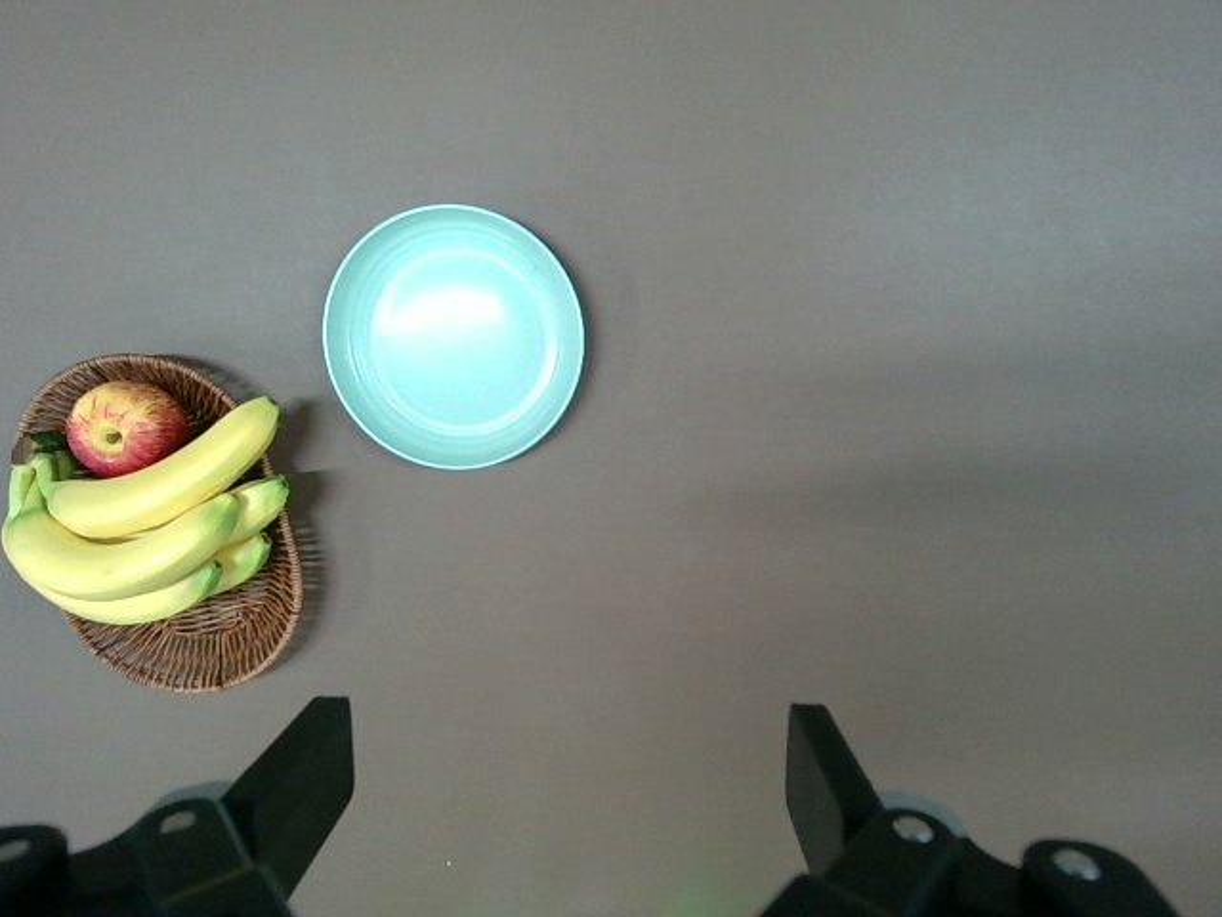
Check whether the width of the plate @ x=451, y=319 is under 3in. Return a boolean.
False
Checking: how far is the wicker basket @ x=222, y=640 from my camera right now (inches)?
24.4in.
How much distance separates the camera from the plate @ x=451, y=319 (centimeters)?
57.5cm.
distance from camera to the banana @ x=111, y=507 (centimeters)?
51.9cm.
